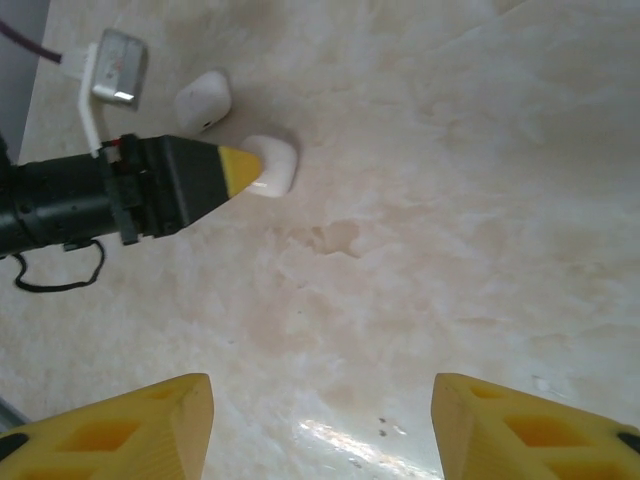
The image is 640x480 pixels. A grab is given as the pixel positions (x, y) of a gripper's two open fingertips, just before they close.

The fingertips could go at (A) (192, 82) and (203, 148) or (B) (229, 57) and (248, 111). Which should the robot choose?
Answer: A

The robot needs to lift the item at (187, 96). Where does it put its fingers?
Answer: [[200, 70], [227, 141]]

